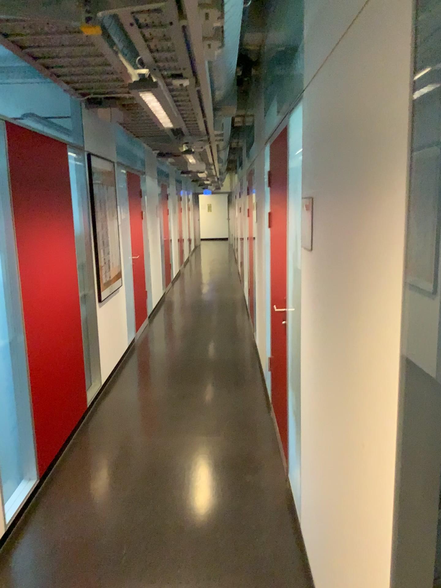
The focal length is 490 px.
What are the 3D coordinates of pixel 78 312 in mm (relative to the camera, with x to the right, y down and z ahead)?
(-1062, 187, 3656)

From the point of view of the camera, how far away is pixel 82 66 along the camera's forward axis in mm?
2246

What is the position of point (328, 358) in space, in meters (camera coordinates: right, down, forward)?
(0.38, 0.24, 1.68)

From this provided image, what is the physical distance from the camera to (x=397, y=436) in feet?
3.31

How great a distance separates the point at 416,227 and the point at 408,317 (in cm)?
18

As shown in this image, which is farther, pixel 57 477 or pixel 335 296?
pixel 57 477

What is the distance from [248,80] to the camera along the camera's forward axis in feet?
13.4

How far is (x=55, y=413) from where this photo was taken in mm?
3145

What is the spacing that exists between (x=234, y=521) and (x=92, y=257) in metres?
2.55

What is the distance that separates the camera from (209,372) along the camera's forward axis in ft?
16.0

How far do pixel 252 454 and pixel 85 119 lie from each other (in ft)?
9.96

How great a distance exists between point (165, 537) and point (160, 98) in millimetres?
2418

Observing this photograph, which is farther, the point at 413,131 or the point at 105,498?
the point at 105,498

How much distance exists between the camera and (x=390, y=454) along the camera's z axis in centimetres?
102

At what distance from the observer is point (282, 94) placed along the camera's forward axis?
342 centimetres

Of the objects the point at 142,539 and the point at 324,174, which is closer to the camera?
the point at 324,174

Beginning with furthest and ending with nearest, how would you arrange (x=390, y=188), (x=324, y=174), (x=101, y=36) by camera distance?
(x=101, y=36) → (x=324, y=174) → (x=390, y=188)

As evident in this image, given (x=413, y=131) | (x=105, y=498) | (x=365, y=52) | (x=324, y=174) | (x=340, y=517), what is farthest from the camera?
(x=105, y=498)

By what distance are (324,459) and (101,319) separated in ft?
10.2

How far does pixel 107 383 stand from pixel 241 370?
51.9 inches

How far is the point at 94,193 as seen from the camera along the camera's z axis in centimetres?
430

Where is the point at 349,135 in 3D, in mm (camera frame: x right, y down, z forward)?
(353, -414, 1327)

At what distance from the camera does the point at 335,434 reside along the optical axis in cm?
160
